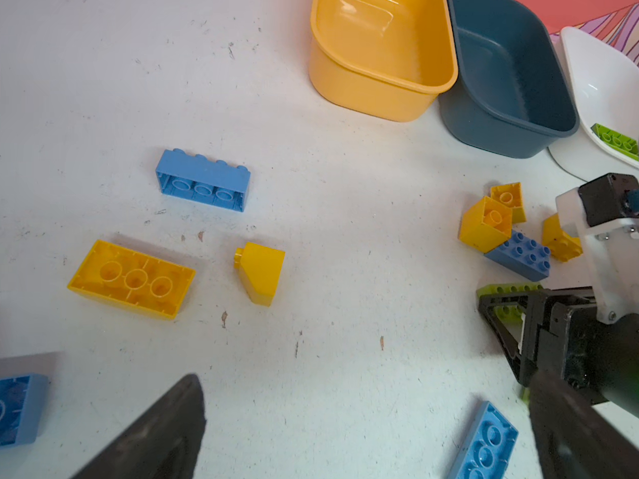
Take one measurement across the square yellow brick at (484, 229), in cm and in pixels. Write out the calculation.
Real size ≈ 4.7 cm
Endpoints: (475, 248), (498, 203)
Size in the image = √((498 − 475)² + (248 − 203)²) = 51 px
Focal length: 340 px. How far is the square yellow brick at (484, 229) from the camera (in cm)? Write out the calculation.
Distance = focal length × real size / size in the image = 340 × 4.7 / 51 = 31.3 cm
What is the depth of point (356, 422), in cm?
24.6
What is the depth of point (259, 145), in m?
0.324
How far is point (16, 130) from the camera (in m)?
0.259
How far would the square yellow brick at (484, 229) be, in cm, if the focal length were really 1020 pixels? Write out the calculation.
Distance = focal length × real size / size in the image = 1020 × 4.7 / 51 = 94.0 cm
